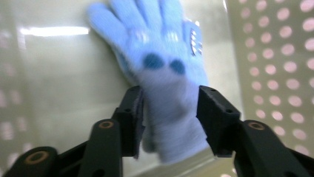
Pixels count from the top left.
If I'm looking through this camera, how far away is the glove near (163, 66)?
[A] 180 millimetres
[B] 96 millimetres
[B]
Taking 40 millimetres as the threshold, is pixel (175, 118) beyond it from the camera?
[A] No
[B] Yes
[B]
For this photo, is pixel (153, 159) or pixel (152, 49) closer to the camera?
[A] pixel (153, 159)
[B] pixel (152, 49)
[B]
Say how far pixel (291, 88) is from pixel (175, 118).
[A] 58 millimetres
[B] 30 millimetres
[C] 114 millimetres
[C]
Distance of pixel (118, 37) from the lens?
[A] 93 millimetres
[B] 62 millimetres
[A]
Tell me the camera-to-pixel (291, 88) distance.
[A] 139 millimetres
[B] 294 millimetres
[A]
